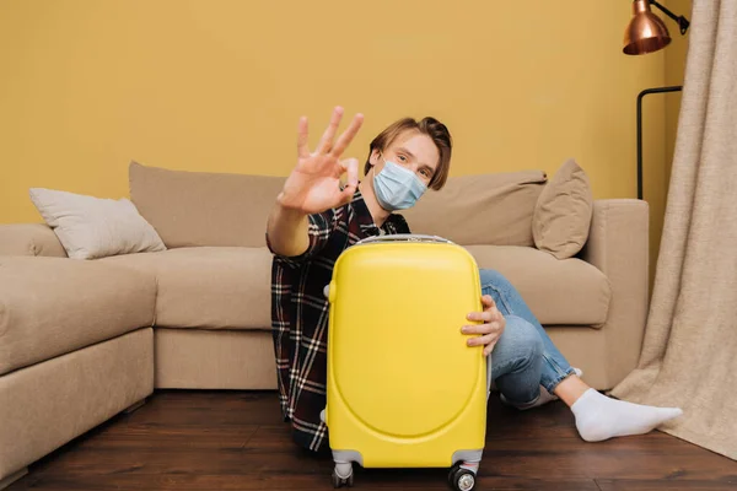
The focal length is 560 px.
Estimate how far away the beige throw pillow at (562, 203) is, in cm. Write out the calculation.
Opposite edges: (573, 159), (556, 258)
Physical span ≈ 33.9 cm
Span in the image = √((573 − 556)² + (258 − 159)²) = 100 px
Depth = focal length × physical span ÷ span in the image = 560 × 33.9 ÷ 100 = 189.8 cm
